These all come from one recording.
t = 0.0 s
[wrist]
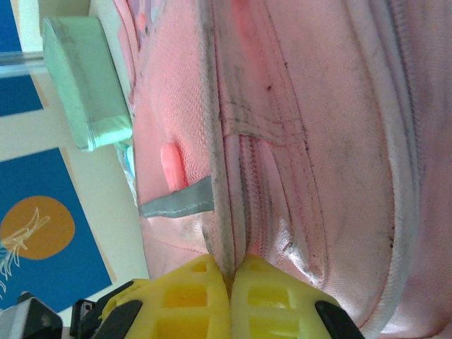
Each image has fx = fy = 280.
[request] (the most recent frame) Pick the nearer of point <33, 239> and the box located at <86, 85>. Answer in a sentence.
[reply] The box located at <86, 85> is nearer.
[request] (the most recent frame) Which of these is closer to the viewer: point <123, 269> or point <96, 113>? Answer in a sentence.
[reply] Point <96, 113> is closest.
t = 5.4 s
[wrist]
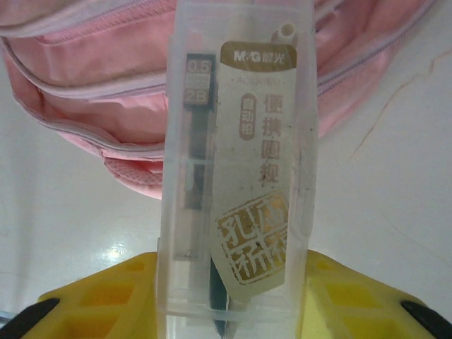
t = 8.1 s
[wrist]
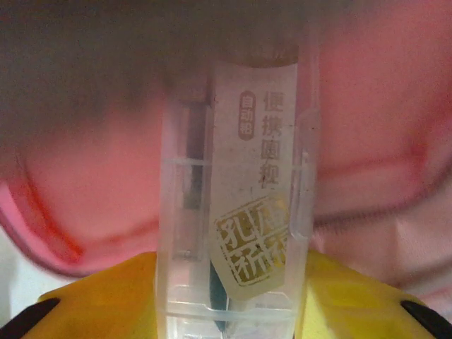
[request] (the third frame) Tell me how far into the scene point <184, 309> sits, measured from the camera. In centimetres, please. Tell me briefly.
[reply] 8.2 cm or so.
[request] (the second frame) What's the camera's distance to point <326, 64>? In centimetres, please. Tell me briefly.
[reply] Around 14.6 cm.
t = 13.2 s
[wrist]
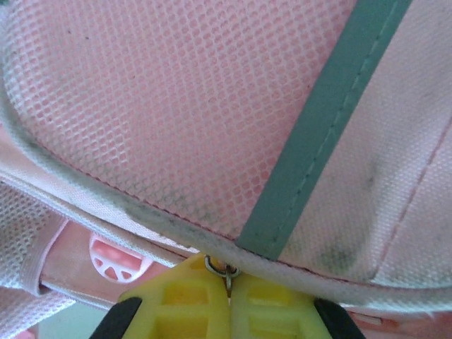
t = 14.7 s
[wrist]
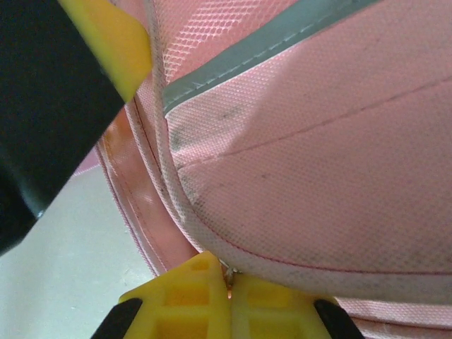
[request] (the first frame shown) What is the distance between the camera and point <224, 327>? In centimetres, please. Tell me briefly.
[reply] Roughly 5.5 cm from the viewpoint.
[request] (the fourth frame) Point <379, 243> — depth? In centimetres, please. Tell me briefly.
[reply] Roughly 7.6 cm from the viewpoint.
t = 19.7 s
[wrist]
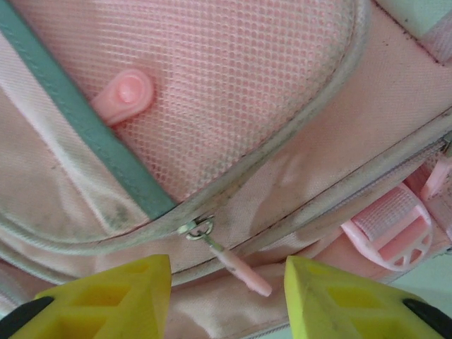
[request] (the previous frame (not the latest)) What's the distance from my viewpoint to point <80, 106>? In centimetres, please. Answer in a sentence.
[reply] The camera is 6.9 cm from point <80, 106>.
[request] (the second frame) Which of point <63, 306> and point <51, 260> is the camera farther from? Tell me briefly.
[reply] Probably point <51, 260>.
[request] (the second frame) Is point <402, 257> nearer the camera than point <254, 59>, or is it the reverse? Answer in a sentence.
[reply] Point <254, 59> is closer.
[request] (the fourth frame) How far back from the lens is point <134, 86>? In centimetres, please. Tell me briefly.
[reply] 8.5 cm.
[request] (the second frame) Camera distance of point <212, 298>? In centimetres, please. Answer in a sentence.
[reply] Its depth is about 7.6 cm.
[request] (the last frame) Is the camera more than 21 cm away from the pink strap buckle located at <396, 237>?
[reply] No
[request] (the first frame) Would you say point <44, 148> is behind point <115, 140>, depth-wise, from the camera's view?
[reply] Yes
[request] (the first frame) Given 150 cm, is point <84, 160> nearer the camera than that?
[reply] Yes
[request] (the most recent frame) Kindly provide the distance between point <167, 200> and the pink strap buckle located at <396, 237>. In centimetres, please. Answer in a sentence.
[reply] They're about 9.2 cm apart.
